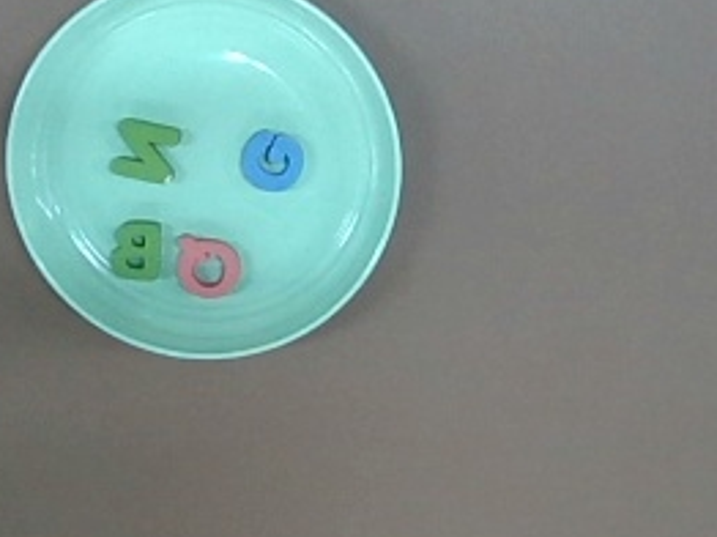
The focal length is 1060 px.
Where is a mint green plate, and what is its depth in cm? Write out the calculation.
Position in the image: (203, 143)
Edges: (9, 164), (400, 164)
Size in pixels = 400 − 9 = 391 px
True size ≈ 19.7 cm
Distance = focal length × true size ÷ size in pixels = 1060 × 19.7 ÷ 391 = 53.4 cm
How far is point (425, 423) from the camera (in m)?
0.59
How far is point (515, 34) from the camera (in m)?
0.55
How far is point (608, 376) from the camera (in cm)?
59.2
